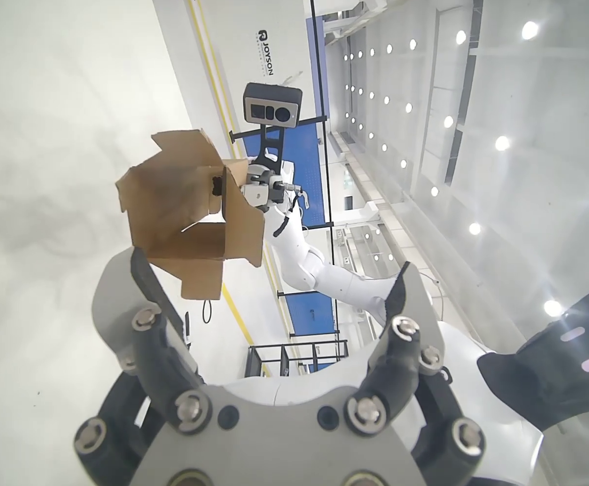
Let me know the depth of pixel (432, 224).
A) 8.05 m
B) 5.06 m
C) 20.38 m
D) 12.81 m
B)
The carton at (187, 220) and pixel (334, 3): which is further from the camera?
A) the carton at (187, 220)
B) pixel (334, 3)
B)
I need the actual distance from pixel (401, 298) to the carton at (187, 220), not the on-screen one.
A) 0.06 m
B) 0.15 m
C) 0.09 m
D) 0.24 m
D)
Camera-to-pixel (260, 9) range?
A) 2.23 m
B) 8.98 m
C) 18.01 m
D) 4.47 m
A)
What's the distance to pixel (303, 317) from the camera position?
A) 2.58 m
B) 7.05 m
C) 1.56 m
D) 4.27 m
D)
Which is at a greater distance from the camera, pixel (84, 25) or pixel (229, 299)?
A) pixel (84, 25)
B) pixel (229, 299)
B)
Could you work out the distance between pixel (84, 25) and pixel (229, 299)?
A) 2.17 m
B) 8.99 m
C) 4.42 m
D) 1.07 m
A)
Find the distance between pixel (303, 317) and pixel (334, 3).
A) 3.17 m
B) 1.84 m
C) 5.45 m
C)
